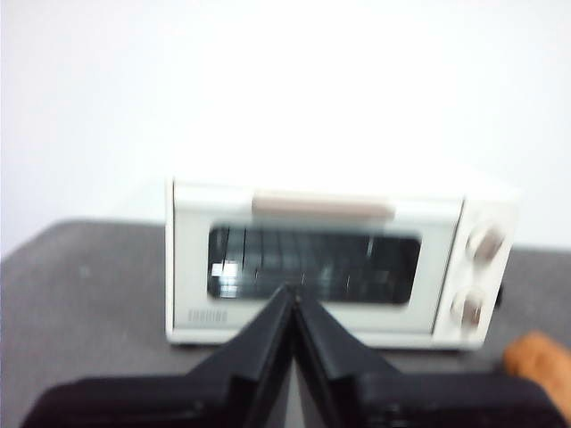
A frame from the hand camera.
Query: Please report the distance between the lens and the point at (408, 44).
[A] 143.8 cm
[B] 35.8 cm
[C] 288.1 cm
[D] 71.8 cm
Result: D
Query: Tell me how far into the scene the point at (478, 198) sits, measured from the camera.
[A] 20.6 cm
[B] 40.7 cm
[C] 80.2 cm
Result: B
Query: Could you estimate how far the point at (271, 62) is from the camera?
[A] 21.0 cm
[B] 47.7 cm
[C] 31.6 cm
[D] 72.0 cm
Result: D
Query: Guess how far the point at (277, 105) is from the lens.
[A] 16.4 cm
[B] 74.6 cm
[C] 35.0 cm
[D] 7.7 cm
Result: B
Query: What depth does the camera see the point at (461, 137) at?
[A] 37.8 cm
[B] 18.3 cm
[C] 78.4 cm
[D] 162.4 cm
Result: C
